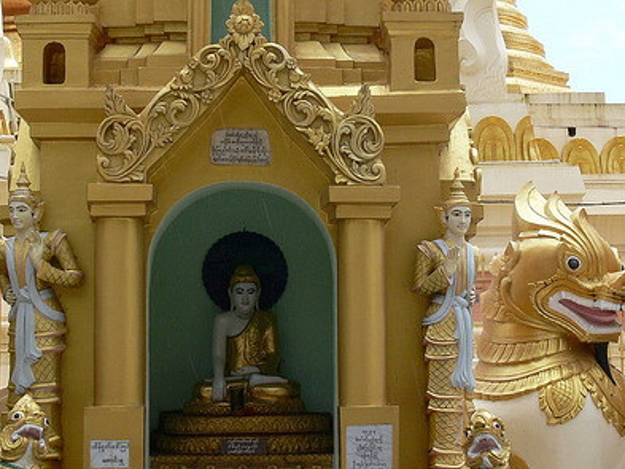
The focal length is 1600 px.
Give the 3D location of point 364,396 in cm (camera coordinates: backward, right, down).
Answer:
(-1075, 35, 109)

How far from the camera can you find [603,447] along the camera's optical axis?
1091 centimetres

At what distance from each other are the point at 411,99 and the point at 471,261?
1.25 m

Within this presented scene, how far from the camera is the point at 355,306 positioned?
10770mm

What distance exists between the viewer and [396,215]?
11.6 metres

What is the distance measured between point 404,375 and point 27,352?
2.68m

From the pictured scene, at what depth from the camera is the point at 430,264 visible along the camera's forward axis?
443 inches

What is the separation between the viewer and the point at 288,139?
11.1m

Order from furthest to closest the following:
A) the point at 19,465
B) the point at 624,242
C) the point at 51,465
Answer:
the point at 624,242 → the point at 51,465 → the point at 19,465

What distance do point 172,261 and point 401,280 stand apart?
201 centimetres

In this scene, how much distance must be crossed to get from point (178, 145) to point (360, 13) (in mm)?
2336

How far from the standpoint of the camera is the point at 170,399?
12.6 metres

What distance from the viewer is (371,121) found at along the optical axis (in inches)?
428

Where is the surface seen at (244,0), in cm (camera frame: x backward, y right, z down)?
(-1106, -47, -162)

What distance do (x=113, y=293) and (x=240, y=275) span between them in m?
1.73

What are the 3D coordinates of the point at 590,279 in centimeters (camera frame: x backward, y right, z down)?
(-1117, 193, 31)

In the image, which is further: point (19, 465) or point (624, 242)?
point (624, 242)

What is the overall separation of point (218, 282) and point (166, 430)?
124cm

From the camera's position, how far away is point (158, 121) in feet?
35.4

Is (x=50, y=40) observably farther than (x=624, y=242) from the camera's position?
No

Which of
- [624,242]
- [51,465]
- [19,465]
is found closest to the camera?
[19,465]

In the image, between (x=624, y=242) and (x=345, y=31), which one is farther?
(x=624, y=242)

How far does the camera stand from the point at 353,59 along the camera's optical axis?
1225cm
